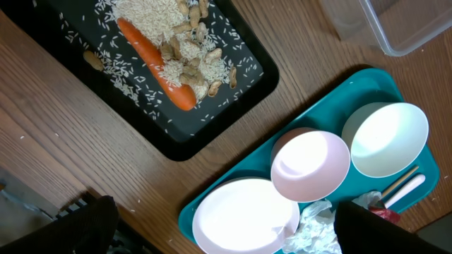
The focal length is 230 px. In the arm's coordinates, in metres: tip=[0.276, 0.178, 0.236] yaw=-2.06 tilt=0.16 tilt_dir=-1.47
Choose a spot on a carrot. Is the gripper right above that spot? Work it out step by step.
Carrot: pixel (181, 94)
Going straight down, the gripper lands at: (203, 90)
Gap right in the picture ≈ -0.029 m
Gap up in the picture ≈ -0.001 m
Picture right, in the arm's axes = (cos(yaw), sin(yaw)) = (cos(-2.06), sin(-2.06)) = (-0.470, -0.883)
Picture up, in the arm's axes = (-sin(yaw), cos(yaw)) = (0.883, -0.470)
Move = gap right × picture right + gap up × picture up = -0.029 × (-0.470, -0.883) + (-0.001) × (0.883, -0.470) = (0.013, 0.026) m
New position = tip + move = (0.276, 0.178) + (0.013, 0.026) = (0.289, 0.204) m
Distance to move = √(0.013² + 0.026²) = 0.029 m
Lined up (within 0.02 m)? 0.029 ≥ 0.02, so no
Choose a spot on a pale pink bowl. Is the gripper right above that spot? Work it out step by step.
Pale pink bowl: pixel (309, 152)
Going straight down, the gripper lands at: (203, 90)
Gap right in the picture ≈ 0.165 m
Gap up in the picture ≈ -0.099 m
Picture right, in the arm's axes = (cos(yaw), sin(yaw)) = (cos(-2.06), sin(-2.06)) = (-0.470, -0.883)
Picture up, in the arm's axes = (-sin(yaw), cos(yaw)) = (0.883, -0.470)
Move = gap right × picture right + gap up × picture up = 0.165 × (-0.470, -0.883) + (-0.099) × (0.883, -0.470) = (-0.165, -0.099) m
New position = tip + move = (0.276, 0.178) + (-0.165, -0.099) = (0.111, 0.079) m
Distance to move = √((-0.165)² + (-0.099)²) = 0.192 m
Lined up (within 0.02 m)? 0.192 ≥ 0.02, so no
